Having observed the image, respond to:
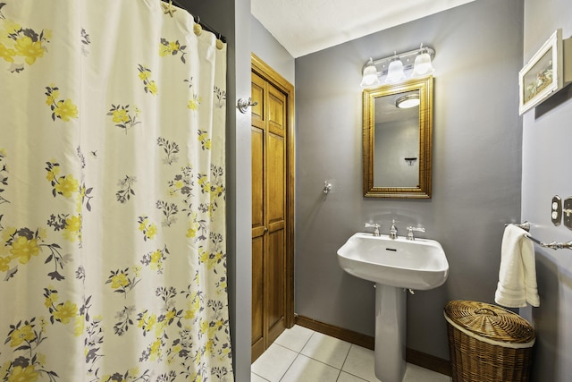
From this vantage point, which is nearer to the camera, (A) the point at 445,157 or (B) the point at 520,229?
(B) the point at 520,229

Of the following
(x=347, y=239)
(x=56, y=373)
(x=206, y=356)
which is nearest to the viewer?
(x=56, y=373)

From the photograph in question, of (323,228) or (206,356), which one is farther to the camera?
(323,228)

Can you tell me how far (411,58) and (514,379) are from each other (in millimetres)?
1955

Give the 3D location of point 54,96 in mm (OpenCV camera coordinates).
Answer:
(-580, -237, 554)

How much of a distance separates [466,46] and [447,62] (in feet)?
0.41

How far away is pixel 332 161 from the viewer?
6.25 feet

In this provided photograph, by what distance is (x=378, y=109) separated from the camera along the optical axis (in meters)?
1.70

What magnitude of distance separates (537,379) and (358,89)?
1.99m

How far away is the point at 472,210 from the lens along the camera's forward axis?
1.45 metres

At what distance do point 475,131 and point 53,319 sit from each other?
2132mm

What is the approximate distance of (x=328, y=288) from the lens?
194 cm

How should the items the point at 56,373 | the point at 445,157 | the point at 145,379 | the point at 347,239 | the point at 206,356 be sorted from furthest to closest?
the point at 347,239 → the point at 445,157 → the point at 206,356 → the point at 145,379 → the point at 56,373

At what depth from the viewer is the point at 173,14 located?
87cm

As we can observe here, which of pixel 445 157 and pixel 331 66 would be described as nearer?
pixel 445 157

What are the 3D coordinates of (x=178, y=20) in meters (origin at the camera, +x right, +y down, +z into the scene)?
(-0.43, -0.68, 0.88)

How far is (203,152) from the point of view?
1.00 m

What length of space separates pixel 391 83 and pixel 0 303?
2.13 metres

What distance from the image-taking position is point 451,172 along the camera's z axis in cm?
151

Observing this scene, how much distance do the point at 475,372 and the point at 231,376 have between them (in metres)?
1.26

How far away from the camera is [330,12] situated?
1.53 m

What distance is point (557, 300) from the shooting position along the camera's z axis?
3.14 ft

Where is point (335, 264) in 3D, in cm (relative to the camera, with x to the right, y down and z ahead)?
(43, 63, 191)
